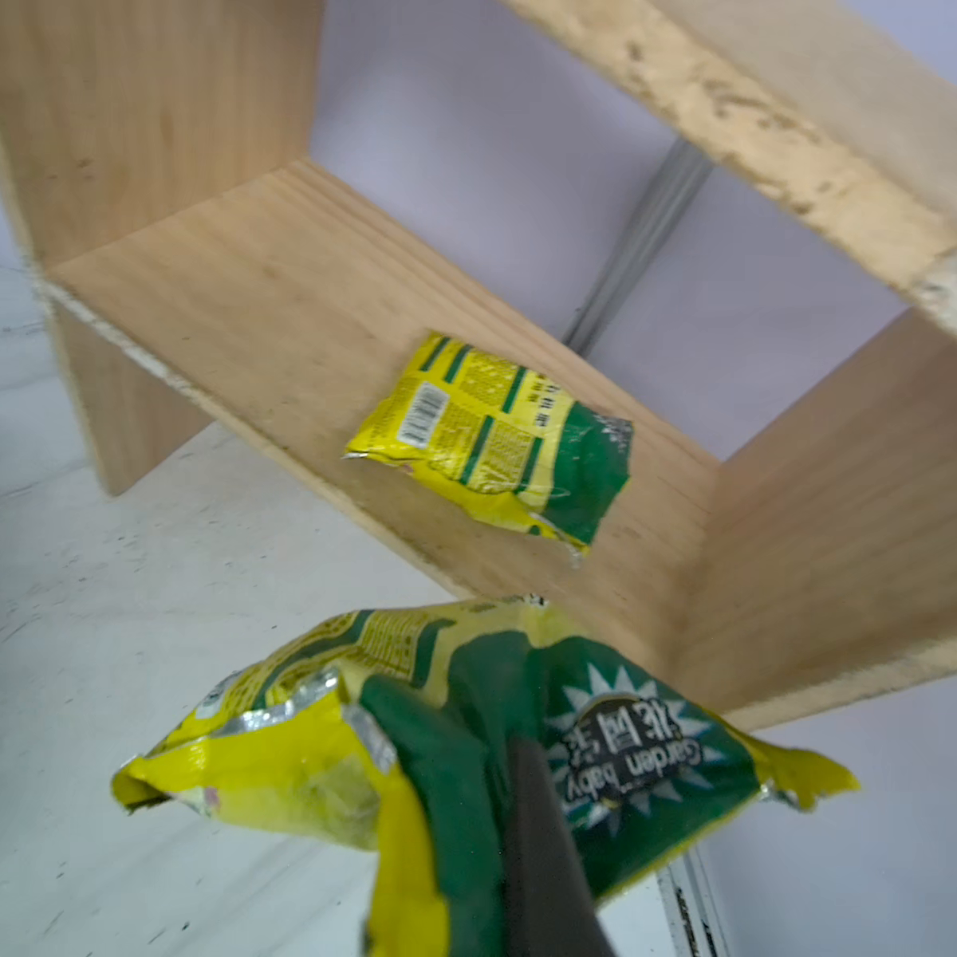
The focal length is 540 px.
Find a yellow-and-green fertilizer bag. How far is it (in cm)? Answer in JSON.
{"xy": [480, 427], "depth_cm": 27.6}
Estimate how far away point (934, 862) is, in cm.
33.1
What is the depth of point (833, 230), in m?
0.110
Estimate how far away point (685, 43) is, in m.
0.103
